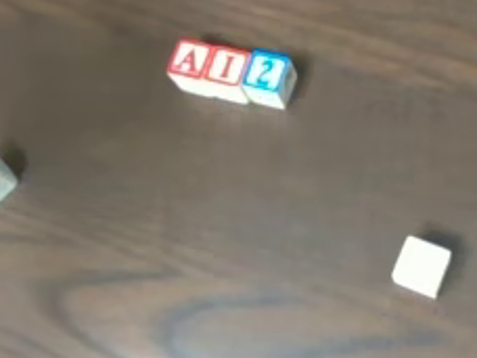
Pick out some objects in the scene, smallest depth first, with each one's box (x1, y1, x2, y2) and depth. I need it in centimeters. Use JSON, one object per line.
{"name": "white cube", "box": [393, 237, 452, 299], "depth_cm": 44.6}
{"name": "white cube", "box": [243, 50, 297, 109], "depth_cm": 49.6}
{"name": "white cube", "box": [201, 46, 251, 105], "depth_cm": 50.4}
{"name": "white cube", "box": [167, 40, 213, 96], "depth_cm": 51.1}

